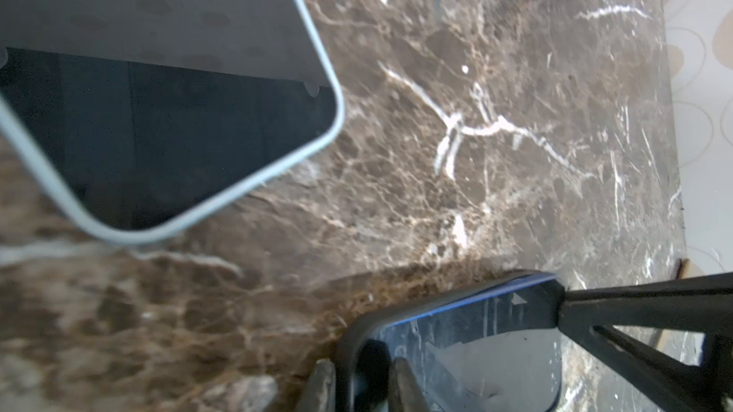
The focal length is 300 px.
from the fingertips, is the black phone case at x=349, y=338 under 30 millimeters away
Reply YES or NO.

YES.

